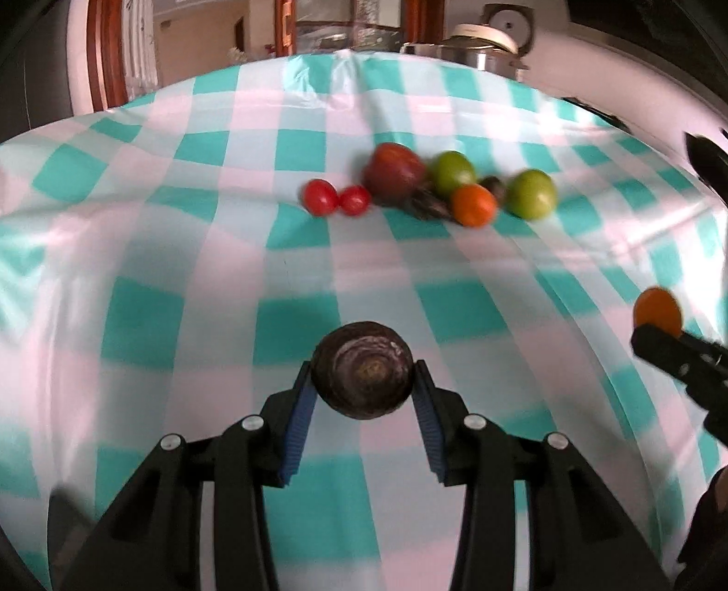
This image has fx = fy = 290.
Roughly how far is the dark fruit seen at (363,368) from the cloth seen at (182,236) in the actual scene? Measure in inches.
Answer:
Somewhere around 6.5 inches.
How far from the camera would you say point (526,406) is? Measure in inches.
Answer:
That's 5.6 inches.
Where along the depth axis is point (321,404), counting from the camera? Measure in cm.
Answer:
The depth is 14.5 centimetres.
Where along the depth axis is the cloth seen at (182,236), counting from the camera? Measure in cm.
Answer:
I'd estimate 17.3 centimetres.
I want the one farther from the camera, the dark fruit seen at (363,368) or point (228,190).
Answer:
Looks like point (228,190).
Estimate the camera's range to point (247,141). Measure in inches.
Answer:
Close to 10.5 inches.
